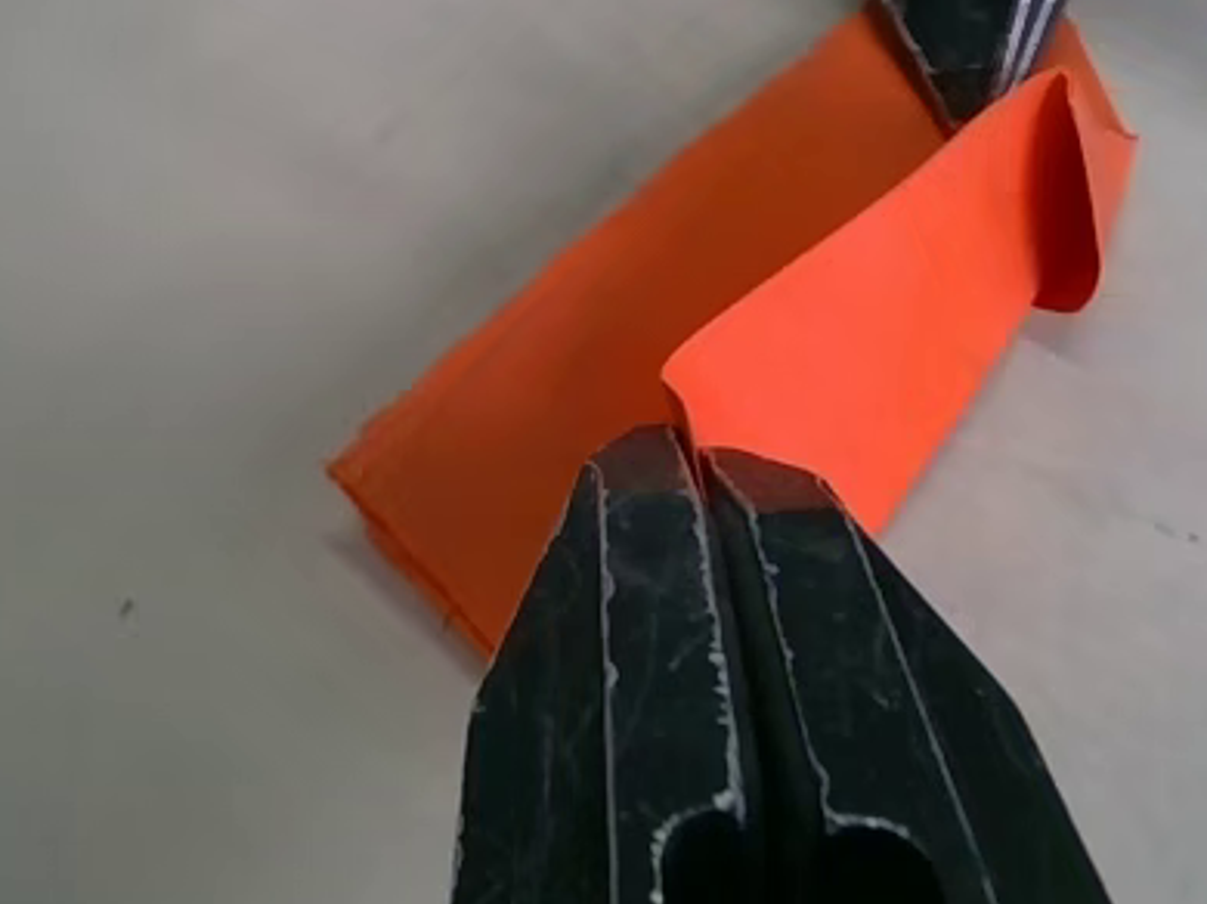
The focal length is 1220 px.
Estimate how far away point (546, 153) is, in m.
0.15
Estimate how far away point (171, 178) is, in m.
0.14
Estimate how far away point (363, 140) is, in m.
0.14
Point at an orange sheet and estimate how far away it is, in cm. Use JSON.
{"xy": [806, 295], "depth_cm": 12.0}
